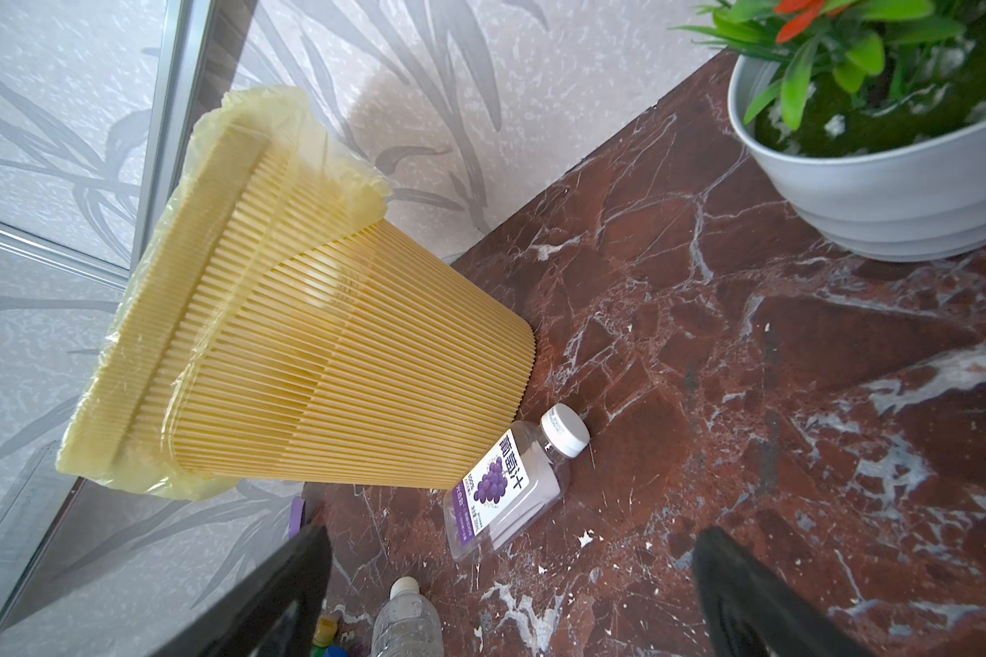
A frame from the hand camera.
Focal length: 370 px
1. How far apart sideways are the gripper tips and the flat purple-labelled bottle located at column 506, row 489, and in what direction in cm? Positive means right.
0.3
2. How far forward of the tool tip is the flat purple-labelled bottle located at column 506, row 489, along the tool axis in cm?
16.1
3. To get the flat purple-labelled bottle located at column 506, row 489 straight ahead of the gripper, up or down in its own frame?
down
